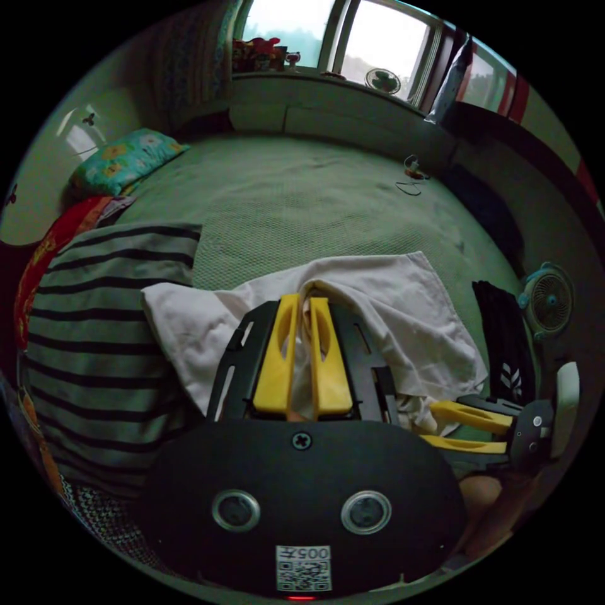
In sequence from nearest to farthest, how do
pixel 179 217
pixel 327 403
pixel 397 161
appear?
pixel 327 403 < pixel 179 217 < pixel 397 161

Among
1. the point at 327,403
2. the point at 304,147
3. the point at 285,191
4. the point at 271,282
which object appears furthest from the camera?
the point at 304,147

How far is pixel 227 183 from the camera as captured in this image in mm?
422

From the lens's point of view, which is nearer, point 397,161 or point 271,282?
point 271,282

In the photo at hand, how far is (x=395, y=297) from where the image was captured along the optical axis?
0.301 m

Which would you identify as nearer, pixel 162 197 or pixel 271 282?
pixel 271 282

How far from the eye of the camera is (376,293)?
0.296 metres

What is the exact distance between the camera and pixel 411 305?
11.88 inches

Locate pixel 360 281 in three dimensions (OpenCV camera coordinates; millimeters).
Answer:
(98, -46, 304)

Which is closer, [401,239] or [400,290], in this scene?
[400,290]

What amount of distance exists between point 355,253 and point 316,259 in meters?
0.086

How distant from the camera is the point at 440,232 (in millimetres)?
474

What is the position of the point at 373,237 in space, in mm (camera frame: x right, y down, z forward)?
(158, -161, 377)

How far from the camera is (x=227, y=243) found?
1.009ft

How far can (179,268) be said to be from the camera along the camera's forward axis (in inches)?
7.25

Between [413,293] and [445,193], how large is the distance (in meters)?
1.025

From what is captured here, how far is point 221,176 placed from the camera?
1.458 ft

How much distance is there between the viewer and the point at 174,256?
0.591 ft

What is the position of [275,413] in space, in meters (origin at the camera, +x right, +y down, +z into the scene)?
(-0.011, 0.041, 0.061)

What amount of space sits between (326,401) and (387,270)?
33.0 cm

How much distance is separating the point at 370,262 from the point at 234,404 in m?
0.332

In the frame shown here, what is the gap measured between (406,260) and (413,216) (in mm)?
272

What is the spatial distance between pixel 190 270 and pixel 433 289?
0.455 meters
